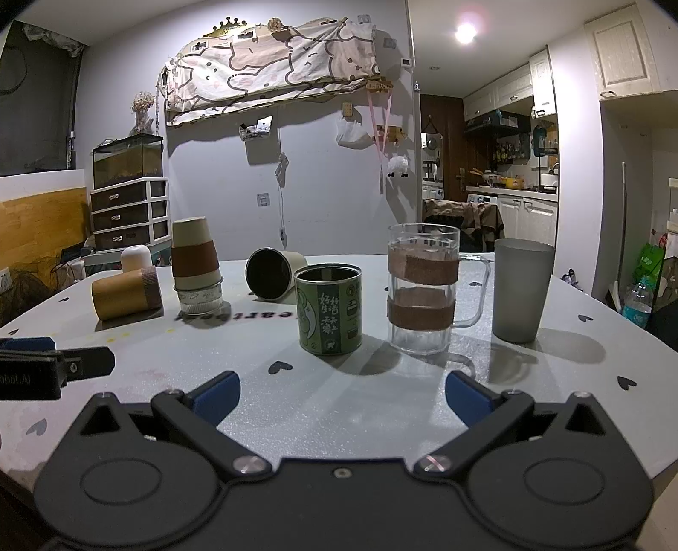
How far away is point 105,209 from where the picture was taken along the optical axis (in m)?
1.069

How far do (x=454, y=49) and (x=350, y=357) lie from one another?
7.971ft

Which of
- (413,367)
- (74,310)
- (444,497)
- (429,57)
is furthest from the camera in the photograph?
(429,57)

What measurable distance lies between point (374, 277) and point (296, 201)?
2.693 ft

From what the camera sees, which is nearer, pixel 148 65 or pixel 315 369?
pixel 315 369

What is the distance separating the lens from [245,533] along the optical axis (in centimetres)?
3.5

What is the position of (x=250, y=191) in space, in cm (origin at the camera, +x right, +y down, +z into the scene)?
(-37.9, -36.3, 129.0)

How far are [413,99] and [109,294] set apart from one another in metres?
1.275

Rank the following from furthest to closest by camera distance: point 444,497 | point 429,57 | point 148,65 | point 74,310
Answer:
point 429,57, point 148,65, point 74,310, point 444,497

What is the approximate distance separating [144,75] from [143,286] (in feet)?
4.498

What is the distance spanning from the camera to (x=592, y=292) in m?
1.342

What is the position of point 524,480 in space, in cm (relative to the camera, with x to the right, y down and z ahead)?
(3.5, 3.8, 4.3)

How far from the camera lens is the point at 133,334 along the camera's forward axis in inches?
14.94

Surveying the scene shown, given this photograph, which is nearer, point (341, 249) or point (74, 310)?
point (74, 310)

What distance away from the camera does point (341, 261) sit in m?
0.703

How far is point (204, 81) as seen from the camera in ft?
3.643

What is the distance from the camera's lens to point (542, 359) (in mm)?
279

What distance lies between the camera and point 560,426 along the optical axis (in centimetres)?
5.9

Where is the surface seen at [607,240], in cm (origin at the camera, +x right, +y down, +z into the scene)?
(144.4, -21.7, 125.1)

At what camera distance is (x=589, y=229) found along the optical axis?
4.406 feet

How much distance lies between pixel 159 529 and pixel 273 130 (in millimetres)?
1372

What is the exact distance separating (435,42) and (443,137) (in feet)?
4.876

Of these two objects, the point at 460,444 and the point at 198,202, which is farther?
the point at 198,202
